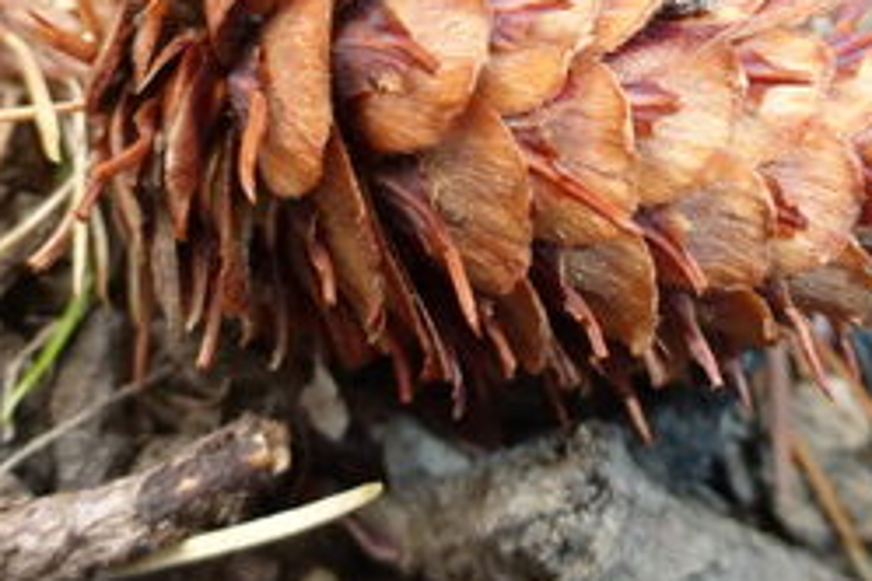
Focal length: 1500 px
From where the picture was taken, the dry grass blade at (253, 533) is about 9 cm away.
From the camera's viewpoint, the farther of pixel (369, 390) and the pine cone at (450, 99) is pixel (369, 390).
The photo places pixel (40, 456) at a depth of 9 cm.
